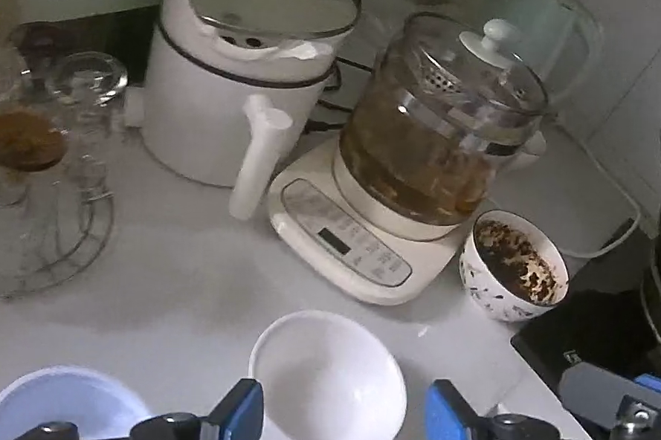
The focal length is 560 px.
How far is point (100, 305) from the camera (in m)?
0.401
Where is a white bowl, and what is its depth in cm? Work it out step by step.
Location: (332, 385)
Edge pixels: (275, 427), (382, 343)
Span in pixels = sqrt((382 - 275)^2 + (427 - 343)^2) = 136 px
Real span ≈ 10.4 cm
Depth = focal length * real span / span in pixels = 560 * 10.4 / 136 = 42.8 cm
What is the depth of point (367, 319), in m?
0.502
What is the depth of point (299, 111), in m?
0.483
